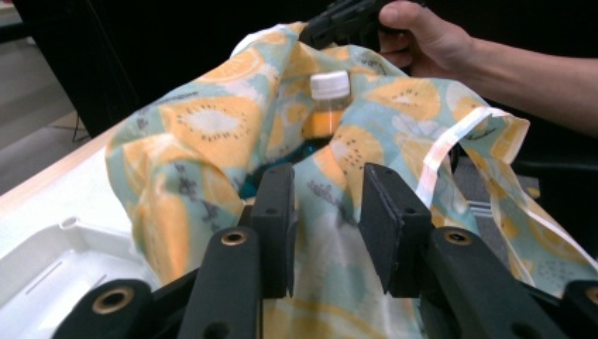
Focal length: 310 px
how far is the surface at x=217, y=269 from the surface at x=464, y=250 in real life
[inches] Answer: about 2.0 in
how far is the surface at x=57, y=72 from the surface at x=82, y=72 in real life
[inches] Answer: about 3.4 in
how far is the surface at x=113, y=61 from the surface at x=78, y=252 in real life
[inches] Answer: about 48.2 in
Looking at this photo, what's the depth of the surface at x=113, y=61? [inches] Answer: about 49.8 in
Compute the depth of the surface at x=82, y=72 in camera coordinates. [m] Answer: about 1.194 m
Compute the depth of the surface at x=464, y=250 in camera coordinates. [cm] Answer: about 6.5 cm
